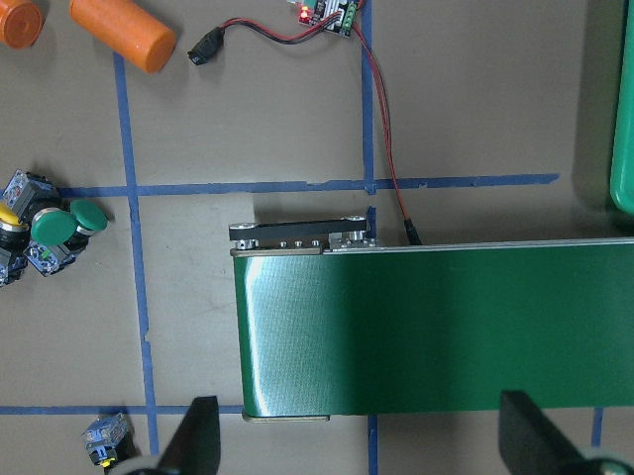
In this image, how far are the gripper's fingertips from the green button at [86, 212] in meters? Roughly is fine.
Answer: 0.38 m
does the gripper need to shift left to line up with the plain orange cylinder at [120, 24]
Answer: Yep
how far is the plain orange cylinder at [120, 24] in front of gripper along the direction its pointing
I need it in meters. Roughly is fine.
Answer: 0.26 m
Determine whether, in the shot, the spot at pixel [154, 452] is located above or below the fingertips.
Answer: Below
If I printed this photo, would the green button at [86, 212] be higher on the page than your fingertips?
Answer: Yep
